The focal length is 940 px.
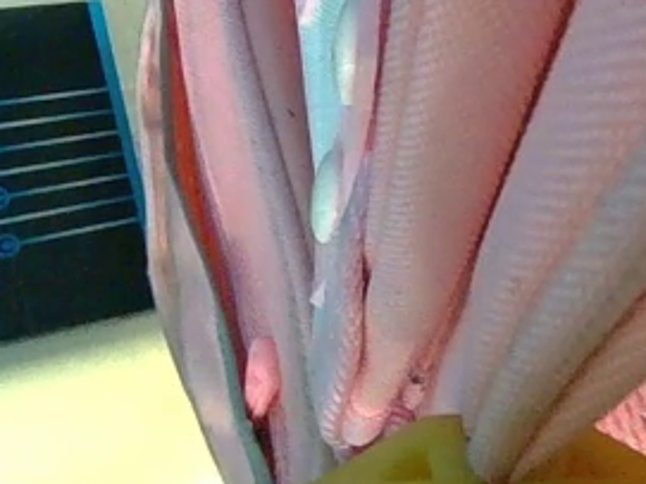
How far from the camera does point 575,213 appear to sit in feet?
0.219

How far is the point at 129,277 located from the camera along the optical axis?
769 millimetres

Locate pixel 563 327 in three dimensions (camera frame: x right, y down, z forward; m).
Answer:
(0.018, 0.006, 0.068)

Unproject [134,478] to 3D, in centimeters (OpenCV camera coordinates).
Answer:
(-10.0, 12.7, 55.4)

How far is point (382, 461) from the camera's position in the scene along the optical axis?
0.279 feet

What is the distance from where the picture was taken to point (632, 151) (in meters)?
0.060

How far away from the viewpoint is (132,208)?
779 millimetres

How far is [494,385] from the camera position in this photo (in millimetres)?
77

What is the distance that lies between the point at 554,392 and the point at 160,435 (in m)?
0.509

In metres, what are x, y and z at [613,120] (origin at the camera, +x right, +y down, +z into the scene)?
(0.020, -0.008, 0.062)

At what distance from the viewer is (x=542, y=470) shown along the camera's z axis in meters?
0.079

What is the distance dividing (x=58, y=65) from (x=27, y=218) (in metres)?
0.125

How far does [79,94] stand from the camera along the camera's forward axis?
0.780 meters

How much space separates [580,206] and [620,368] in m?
0.013

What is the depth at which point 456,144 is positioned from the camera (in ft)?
0.281
